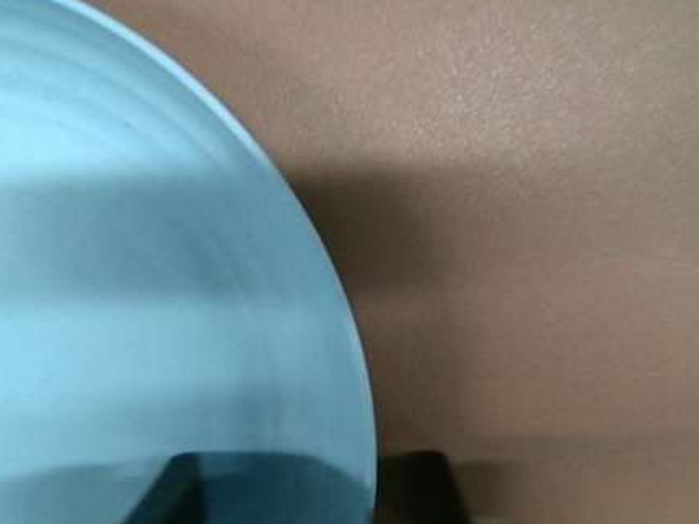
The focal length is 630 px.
The blue plate @ 38,313 lies at a distance from the spot at pixel 567,210 of about 5in.
The camera is separated from the spot at pixel 567,210 by 5in.
The blue plate @ 38,313 is at a depth of 6in.
The depth of the spot at pixel 466,318 is 6in.
As the crow flies, the spot at pixel 466,318 to the spot at pixel 681,300 is 2in.
The spot at pixel 478,111 and the spot at pixel 603,69 sit about 1in from each other.
The spot at pixel 478,111 lies at roughly 5in from the camera.
